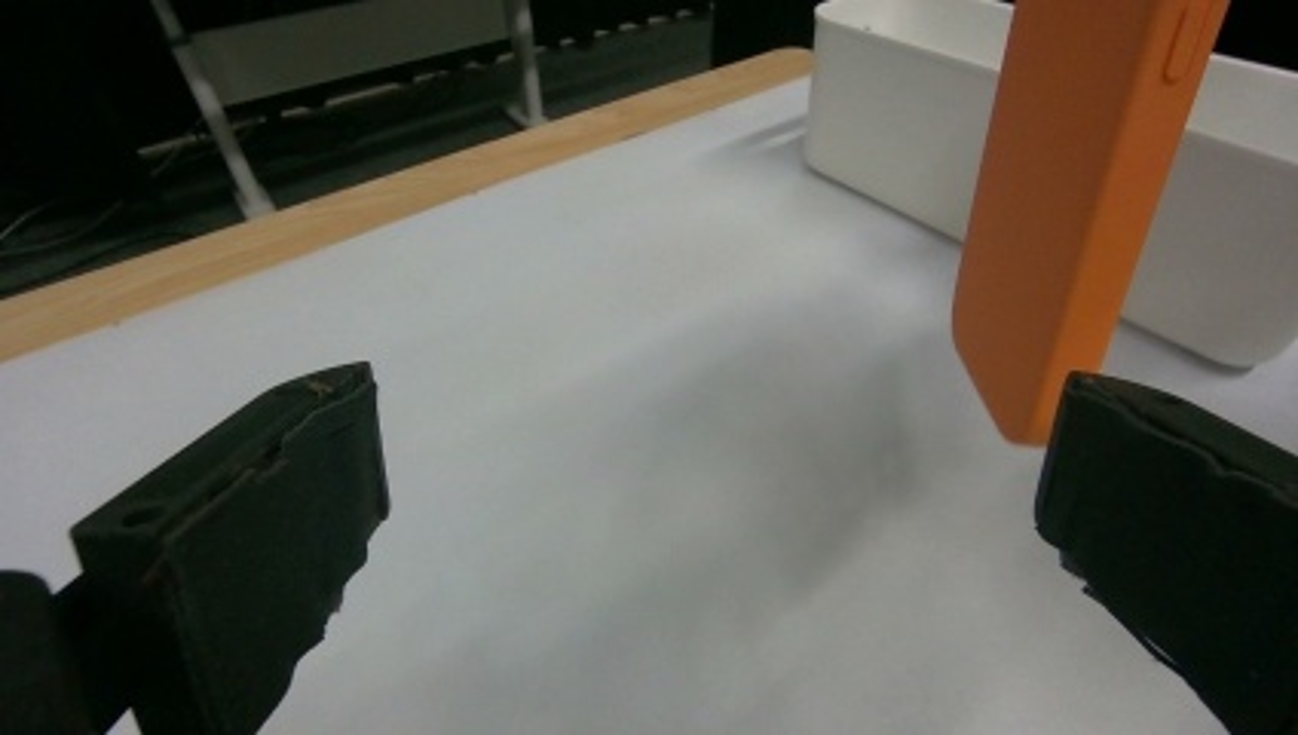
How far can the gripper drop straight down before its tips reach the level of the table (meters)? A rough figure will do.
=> 0.13 m
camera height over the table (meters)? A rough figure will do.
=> 0.21 m
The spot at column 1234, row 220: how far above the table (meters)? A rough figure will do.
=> 0.07 m
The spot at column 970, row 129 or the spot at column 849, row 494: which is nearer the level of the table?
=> the spot at column 849, row 494
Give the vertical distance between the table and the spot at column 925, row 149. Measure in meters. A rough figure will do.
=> 0.05 m
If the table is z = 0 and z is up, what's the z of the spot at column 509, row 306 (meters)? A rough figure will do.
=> 0.00 m
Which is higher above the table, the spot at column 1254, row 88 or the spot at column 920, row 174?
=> the spot at column 1254, row 88
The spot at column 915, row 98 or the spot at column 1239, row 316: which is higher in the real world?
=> the spot at column 915, row 98
